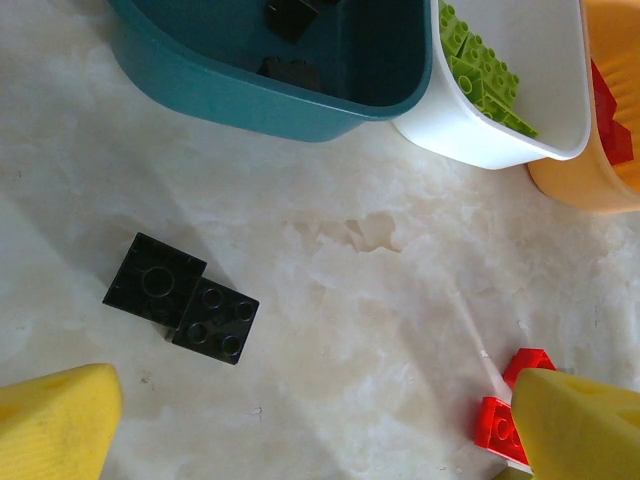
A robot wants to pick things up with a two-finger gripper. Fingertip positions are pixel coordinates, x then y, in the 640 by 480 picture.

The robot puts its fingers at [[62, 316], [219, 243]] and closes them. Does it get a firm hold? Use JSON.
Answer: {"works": true}

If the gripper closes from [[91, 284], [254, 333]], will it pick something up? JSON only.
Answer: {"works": true}

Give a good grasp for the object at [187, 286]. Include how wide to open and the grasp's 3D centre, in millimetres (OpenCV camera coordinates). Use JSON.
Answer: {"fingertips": [[153, 365], [208, 247]], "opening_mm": 60, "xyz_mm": [-62, 28, 185]}

